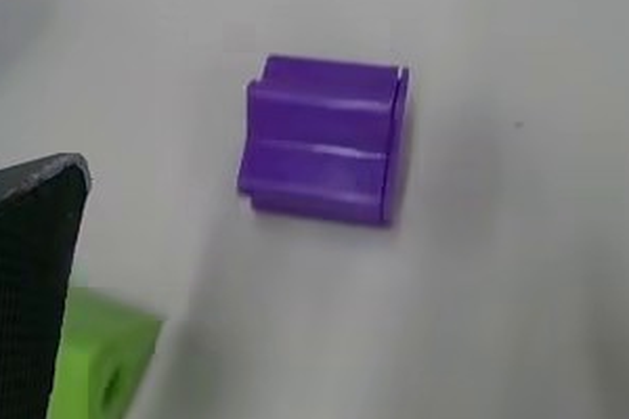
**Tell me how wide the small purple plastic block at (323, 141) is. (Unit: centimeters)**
3.1cm

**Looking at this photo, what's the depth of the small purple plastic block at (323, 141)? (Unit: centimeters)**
16.2cm

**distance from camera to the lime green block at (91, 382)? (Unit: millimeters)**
136mm

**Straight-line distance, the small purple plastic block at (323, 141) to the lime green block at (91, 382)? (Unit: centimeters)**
6.1cm

